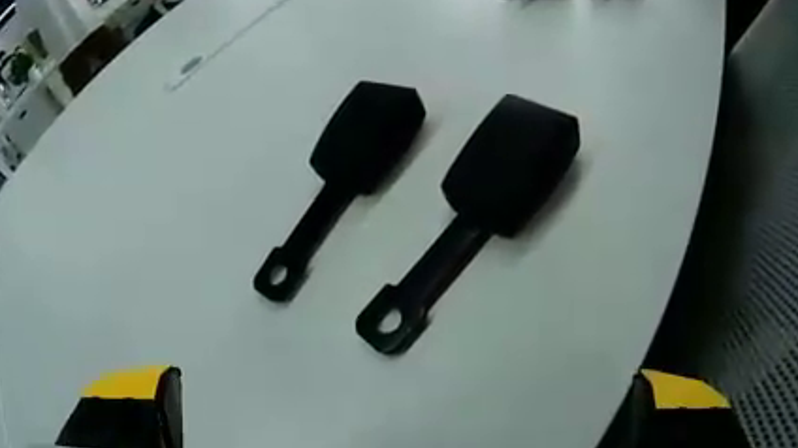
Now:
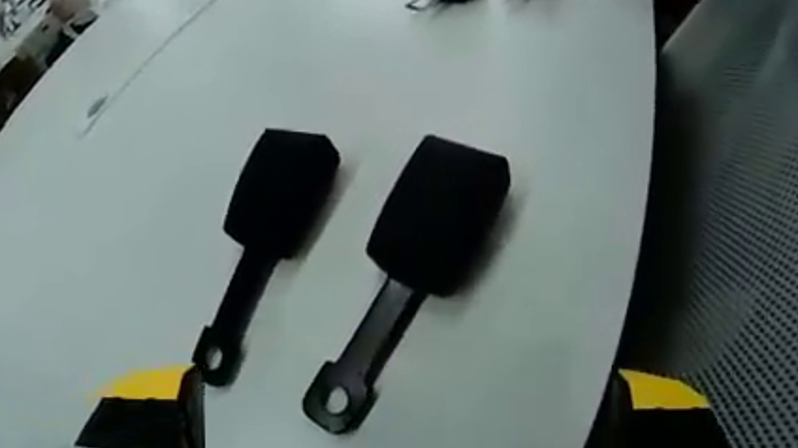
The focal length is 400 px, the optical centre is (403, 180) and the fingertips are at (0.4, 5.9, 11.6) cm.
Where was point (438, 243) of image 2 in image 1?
[508, 186]
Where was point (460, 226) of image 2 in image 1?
[529, 171]
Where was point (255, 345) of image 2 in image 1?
[319, 267]
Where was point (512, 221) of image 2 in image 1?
[578, 181]
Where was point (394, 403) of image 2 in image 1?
[446, 331]
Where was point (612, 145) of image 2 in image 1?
[677, 127]
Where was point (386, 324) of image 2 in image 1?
[450, 257]
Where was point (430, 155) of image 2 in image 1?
[507, 110]
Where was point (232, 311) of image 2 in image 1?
[304, 235]
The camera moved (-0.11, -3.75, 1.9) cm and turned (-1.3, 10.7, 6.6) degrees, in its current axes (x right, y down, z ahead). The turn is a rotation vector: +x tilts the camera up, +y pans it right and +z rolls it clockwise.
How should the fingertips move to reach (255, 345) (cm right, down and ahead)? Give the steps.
In image 1: (319, 267)
Lens distortion: too large to triangulate
Depth ≈ 20.1 cm
Right of the camera ≈ -8.4 cm
Down from the camera ≈ 9.3 cm
Offset = (right, down, depth) − fingertips = (-8.4, 9.3, 20.1) − (0.4, 5.9, 11.6) = (-8.8, 3.4, 8.5) cm
If I closed now, would that point be between the fingertips? no
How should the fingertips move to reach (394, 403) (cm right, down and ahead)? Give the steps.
In image 1: (446, 331)
Lens distortion: too large to triangulate
Depth ≈ 17.1 cm
Right of the camera ≈ -0.4 cm
Down from the camera ≈ 10.8 cm
Offset = (right, down, depth) − fingertips = (-0.4, 10.8, 17.1) − (0.4, 5.9, 11.6) = (-0.8, 4.9, 5.5) cm
If I closed now, would that point be between the fingertips? no
